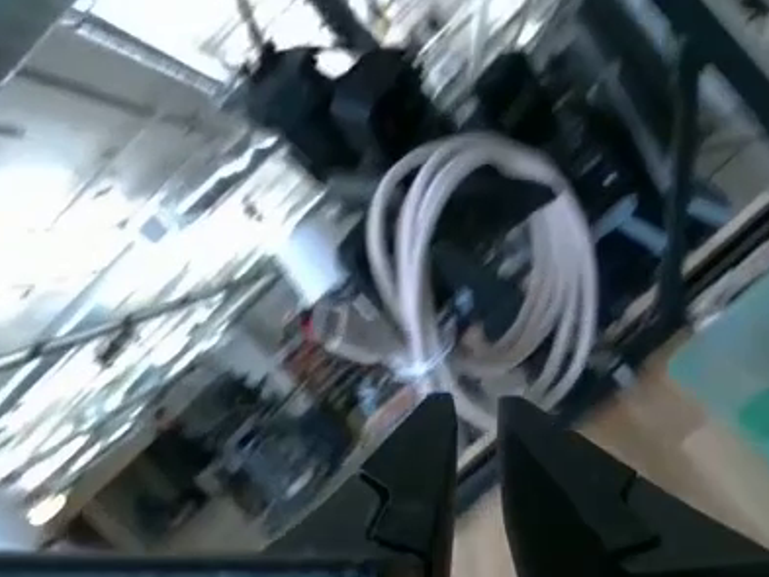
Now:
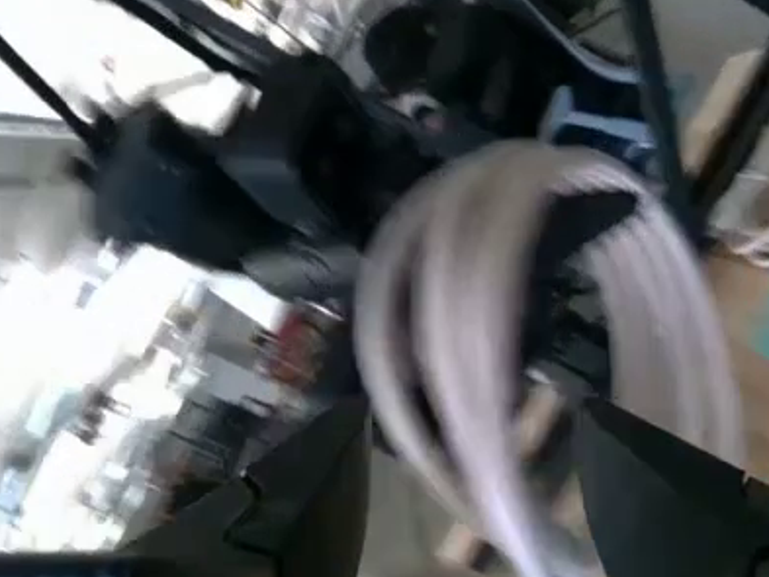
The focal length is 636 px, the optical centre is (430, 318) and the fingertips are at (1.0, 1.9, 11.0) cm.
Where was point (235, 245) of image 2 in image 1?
[324, 158]
